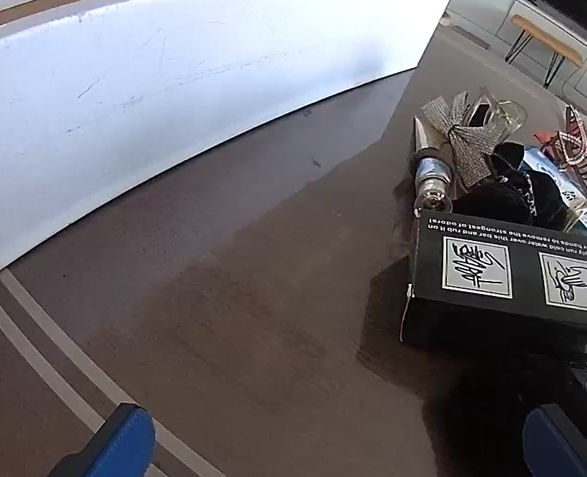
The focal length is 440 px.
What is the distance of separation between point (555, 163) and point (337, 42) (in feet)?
0.732

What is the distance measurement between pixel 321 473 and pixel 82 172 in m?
0.153

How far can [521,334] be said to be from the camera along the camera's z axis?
159 millimetres

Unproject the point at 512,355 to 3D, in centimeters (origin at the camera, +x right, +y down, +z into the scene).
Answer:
(9.1, 4.8, 16.2)

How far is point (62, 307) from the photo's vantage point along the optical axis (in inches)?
6.29

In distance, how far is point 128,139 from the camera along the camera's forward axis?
0.183 meters

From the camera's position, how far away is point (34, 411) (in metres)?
0.129

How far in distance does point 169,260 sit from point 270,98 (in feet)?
0.404

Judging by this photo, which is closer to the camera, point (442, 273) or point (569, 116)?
point (442, 273)

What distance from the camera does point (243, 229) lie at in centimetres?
21.0

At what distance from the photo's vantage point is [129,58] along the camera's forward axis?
0.502 feet

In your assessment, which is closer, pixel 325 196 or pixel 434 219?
pixel 434 219

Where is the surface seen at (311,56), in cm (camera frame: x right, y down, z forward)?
(0.9, -11.4, 25.8)

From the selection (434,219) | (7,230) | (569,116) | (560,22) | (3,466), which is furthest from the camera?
(560,22)

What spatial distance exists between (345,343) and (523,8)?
9.263 ft

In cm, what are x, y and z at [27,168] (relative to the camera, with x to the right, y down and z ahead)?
(-10.1, -2.9, 14.4)

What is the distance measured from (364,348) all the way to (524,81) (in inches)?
20.05

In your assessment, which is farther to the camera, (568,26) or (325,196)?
(568,26)

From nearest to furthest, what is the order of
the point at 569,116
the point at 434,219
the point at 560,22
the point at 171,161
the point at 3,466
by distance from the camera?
the point at 3,466, the point at 434,219, the point at 171,161, the point at 569,116, the point at 560,22

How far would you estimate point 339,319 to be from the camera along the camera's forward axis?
0.620 ft

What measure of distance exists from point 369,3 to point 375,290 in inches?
7.51

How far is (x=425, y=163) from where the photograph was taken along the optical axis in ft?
0.822

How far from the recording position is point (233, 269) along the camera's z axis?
19.3cm
